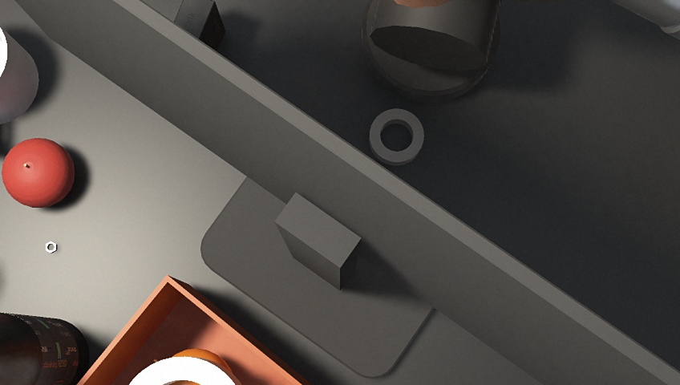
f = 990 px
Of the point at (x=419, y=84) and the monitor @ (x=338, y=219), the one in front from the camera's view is the monitor @ (x=338, y=219).
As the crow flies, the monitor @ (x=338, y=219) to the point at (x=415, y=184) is 30.0 cm.
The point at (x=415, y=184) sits 96.2 cm from the camera.
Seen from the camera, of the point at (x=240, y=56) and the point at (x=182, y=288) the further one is the point at (x=240, y=56).
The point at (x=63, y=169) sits 91.6 cm from the camera.
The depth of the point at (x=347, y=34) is 98.6 cm.
